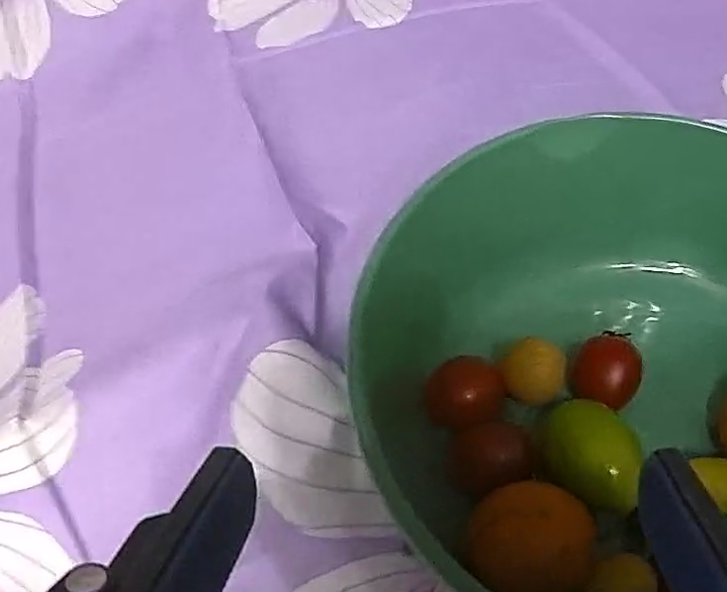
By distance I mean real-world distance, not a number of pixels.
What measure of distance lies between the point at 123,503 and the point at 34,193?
0.240 metres

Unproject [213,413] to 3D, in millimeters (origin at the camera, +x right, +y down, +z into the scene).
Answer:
(-59, 45, 228)

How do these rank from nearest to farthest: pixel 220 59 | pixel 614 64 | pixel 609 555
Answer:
1. pixel 609 555
2. pixel 614 64
3. pixel 220 59

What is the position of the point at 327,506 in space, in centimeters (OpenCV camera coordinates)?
(-1.3, 7.0, 19.5)

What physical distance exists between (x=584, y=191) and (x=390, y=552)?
0.521 feet

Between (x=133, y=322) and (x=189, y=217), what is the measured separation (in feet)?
0.225

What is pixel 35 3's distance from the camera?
0.426m

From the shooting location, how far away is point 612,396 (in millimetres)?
208

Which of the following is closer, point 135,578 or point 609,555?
point 135,578

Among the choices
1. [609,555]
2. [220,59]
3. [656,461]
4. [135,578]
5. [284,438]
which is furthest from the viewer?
[220,59]

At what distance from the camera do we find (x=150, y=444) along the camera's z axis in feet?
0.741

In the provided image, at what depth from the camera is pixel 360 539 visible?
186 mm

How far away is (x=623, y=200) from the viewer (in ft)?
0.773

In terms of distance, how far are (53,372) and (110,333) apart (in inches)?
1.34

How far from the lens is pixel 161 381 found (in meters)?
0.234

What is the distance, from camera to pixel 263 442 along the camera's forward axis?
8.53 inches

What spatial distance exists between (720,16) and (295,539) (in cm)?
54.2

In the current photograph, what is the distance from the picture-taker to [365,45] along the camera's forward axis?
40.9cm

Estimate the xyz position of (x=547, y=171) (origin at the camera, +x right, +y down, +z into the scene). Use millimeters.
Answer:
(71, -49, 226)

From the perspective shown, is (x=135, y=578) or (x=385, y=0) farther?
(x=385, y=0)

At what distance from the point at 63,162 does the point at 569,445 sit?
14.34 inches

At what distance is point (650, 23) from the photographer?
1.386 ft

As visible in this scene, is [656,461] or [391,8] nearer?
[656,461]
